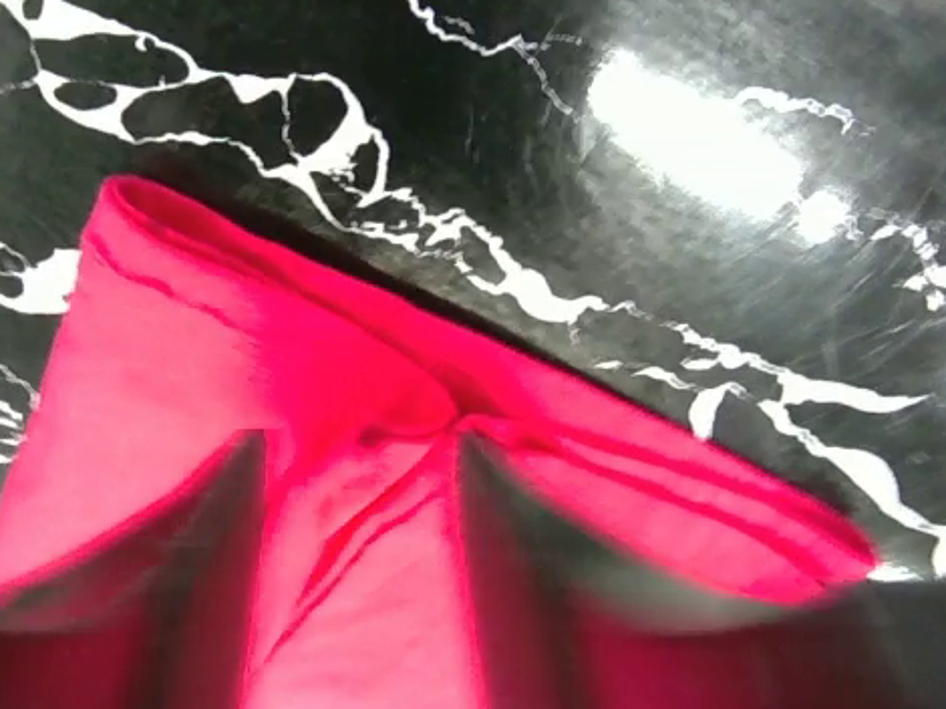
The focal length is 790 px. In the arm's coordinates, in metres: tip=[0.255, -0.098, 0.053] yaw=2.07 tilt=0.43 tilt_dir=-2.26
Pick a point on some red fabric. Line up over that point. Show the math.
Red fabric: at (407, 693)
Spot straight below the gripper: (388, 359)
Gap right in the image ≈ 0.004 m
Gap up in the image ≈ -0.125 m
Image right, in the arm's axes = (cos(yaw), sin(yaw)) = (cos(2.07), sin(2.07)) = (-0.479, 0.878)
Image up, in the arm's axes = (-sin(yaw), cos(yaw)) = (-0.878, -0.479)
Move = gap right · image right + gap up · image up = 0.004 · (-0.479, 0.878) + (-0.125) · (-0.878, -0.479) = (0.108, 0.063) m
Goal = tip + move = (0.255, -0.098) + (0.108, 0.063) = (0.363, -0.035) m
Distance to move = √(0.108² + 0.063²) = 0.125 m
Lined up to begin with (within 0.02 m)? 0.125 ≥ 0.02, so no
